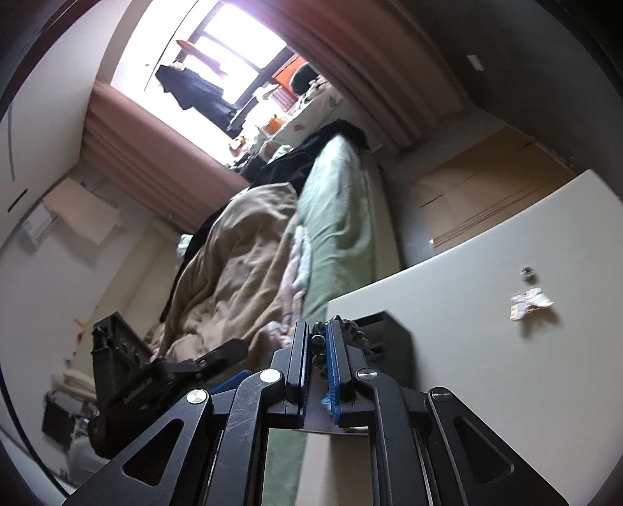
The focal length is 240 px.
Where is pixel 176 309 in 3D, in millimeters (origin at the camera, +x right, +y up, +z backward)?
(-538, -164, -816)

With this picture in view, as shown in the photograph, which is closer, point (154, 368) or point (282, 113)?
point (154, 368)

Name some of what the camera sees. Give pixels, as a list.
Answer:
- small ring (527, 271)
- dark green bead bracelet (352, 335)

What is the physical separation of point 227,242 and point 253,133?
192.4 centimetres

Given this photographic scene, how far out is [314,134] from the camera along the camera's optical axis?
3.537 feet

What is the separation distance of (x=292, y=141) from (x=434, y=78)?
3.379ft

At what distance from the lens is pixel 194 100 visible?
148.2 cm

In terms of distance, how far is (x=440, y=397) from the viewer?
2.38 inches

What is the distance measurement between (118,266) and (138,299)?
1.218 ft

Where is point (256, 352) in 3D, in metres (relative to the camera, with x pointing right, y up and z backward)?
(-0.101, -0.146, -0.387)

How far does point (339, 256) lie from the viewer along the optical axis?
0.501 meters

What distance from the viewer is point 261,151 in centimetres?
158.5

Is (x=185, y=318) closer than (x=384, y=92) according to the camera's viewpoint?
Yes

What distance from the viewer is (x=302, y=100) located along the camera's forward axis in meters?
1.423

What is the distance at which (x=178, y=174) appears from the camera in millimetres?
1629

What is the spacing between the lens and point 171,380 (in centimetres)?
11.6

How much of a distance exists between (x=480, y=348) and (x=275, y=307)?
34.3 cm

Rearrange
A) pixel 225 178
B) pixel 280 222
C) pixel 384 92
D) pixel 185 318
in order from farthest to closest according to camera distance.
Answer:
pixel 225 178, pixel 384 92, pixel 185 318, pixel 280 222
